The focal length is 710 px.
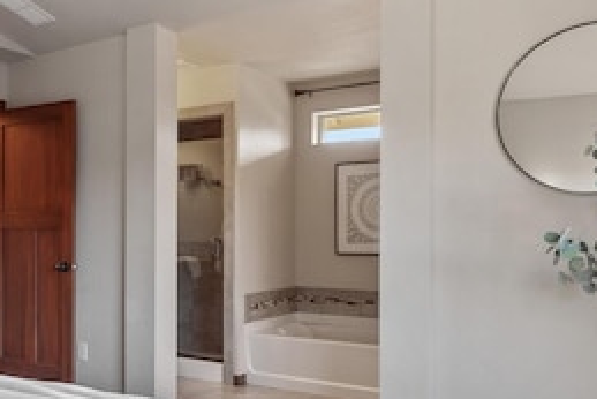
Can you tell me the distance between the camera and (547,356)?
3.18 meters

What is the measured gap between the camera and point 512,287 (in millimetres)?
3253

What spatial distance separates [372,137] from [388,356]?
2.83m

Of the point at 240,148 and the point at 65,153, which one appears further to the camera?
the point at 240,148

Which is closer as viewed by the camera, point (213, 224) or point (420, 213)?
point (420, 213)

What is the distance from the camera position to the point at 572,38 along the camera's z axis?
3.21 m

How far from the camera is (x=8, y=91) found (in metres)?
4.76

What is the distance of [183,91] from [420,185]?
2749mm

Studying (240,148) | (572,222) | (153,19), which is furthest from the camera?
(240,148)

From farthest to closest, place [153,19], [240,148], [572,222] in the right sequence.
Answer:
[240,148]
[153,19]
[572,222]

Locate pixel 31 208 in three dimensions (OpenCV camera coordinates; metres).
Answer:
(-1.80, 0.06, 4.54)

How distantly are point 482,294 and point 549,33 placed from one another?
1112 mm

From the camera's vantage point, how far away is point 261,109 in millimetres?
5746

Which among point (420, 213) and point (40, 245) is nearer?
point (420, 213)

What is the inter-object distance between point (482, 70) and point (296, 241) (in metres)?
3.15

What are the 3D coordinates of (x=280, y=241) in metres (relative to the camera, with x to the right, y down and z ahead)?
(-0.18, 0.35, 6.02)

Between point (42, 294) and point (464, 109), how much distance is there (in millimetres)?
2815

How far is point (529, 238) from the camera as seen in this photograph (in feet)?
10.6

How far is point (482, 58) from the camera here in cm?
336

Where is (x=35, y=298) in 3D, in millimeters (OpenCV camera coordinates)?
(-1758, 662, 4487)

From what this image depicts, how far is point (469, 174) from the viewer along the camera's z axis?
3.35 m

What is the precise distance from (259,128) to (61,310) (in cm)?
220

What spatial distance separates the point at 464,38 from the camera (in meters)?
3.40
